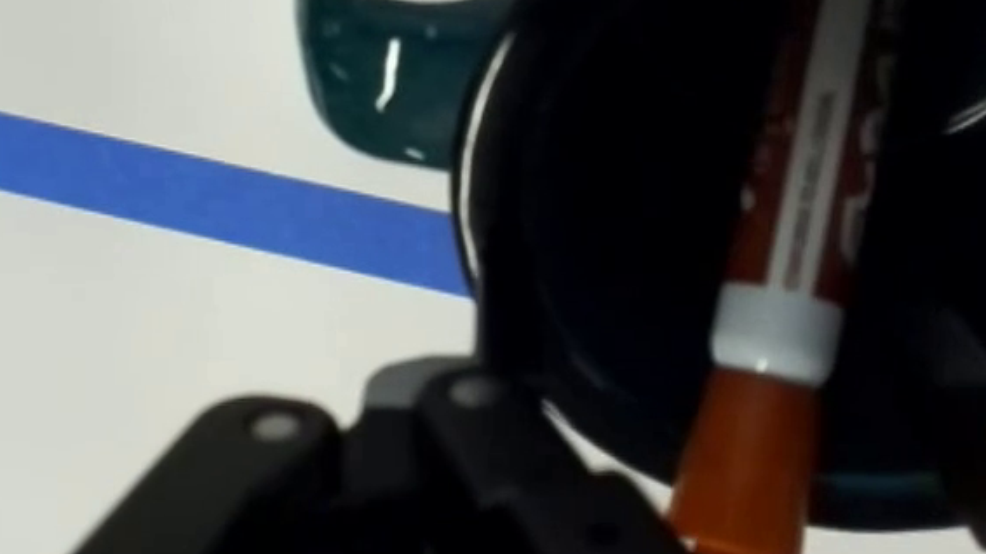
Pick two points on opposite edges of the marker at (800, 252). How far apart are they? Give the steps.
Actual size: about 1.6 cm
Opposite edges: (734, 239), (853, 264)
Size in the image = sqrt((853 - 734)^2 + (264 - 239)^2) = 122 px
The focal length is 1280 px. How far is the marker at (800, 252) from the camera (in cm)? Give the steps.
Depth = focal length * actual size / size in the image = 1280 * 1.6 / 122 = 16.8 cm
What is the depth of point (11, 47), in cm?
27.9
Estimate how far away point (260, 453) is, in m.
0.112
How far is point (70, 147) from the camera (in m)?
0.292
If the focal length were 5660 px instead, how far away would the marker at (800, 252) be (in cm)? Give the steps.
Depth = focal length * actual size / size in the image = 5660 * 1.6 / 122 = 74.2 cm
